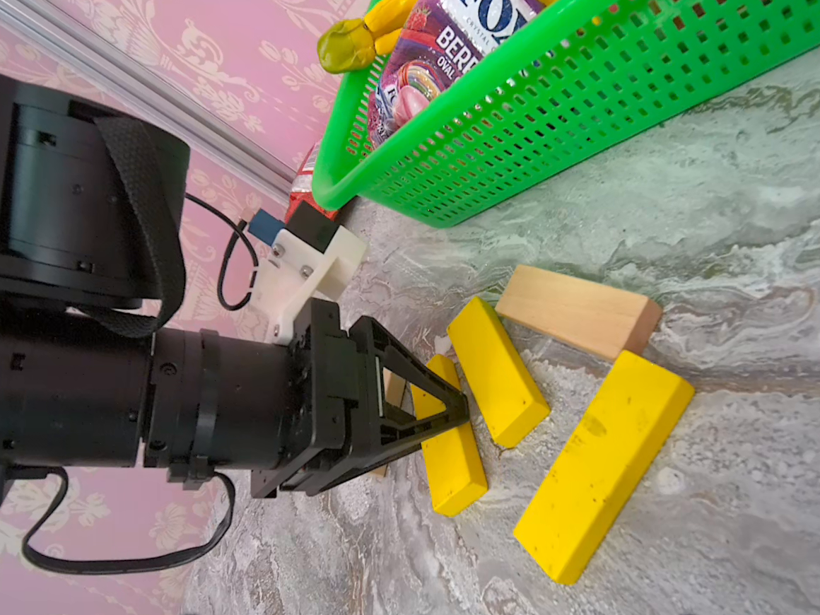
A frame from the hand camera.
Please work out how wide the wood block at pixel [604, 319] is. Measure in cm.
3.0
